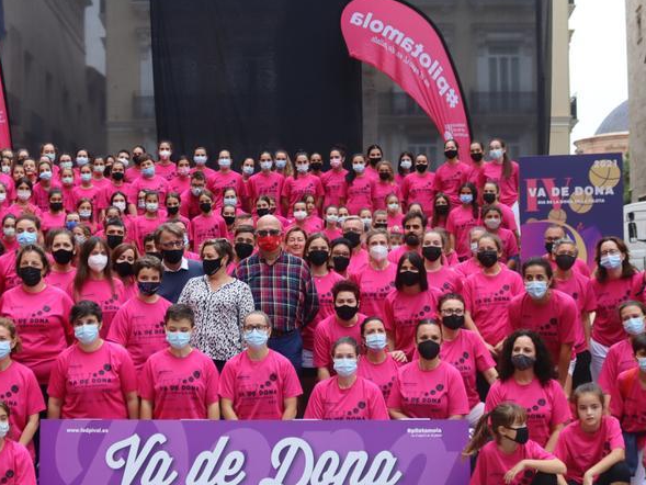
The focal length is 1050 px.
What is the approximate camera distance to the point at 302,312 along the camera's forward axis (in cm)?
812

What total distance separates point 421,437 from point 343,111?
40.7 feet

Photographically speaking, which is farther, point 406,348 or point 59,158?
point 59,158

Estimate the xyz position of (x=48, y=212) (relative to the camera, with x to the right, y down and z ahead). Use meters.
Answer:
(-3.49, -0.39, 13.16)

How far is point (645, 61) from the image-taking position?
56.4m

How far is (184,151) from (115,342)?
11.5 metres

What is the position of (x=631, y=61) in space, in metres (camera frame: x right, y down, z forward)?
(17.12, -10.11, 61.89)

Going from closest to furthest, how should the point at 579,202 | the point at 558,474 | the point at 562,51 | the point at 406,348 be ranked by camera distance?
the point at 558,474 → the point at 406,348 → the point at 579,202 → the point at 562,51

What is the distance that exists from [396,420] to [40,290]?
8.94 feet

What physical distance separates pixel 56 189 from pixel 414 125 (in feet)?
24.4

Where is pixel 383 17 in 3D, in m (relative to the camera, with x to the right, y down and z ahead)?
(0.99, -3.79, 18.04)

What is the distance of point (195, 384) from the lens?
23.1 ft

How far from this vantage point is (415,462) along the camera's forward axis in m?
6.96

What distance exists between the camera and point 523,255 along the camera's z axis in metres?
12.8

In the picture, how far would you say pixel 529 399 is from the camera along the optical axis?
278 inches

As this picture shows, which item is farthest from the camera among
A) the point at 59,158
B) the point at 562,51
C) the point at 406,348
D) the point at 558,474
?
the point at 562,51

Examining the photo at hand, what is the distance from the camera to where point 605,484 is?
6842 millimetres

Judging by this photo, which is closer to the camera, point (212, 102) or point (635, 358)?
point (635, 358)

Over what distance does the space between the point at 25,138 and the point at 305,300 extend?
11274 mm

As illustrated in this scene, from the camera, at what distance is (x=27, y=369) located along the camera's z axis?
693cm

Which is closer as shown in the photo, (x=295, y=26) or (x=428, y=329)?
(x=428, y=329)

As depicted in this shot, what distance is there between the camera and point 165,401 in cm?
704

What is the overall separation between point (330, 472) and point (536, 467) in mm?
1284
